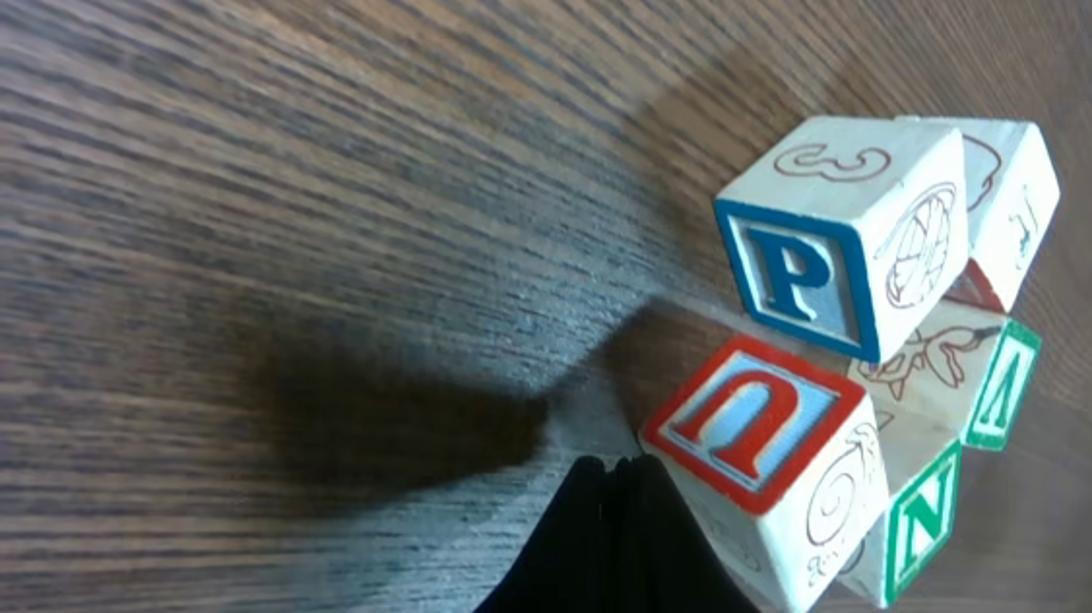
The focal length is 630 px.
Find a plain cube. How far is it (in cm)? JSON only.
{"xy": [1011, 175], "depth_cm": 12.0}
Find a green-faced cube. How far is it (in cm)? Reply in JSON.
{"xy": [955, 379], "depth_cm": 13.8}
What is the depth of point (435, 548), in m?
0.092
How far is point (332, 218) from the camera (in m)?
0.073
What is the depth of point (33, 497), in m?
0.061
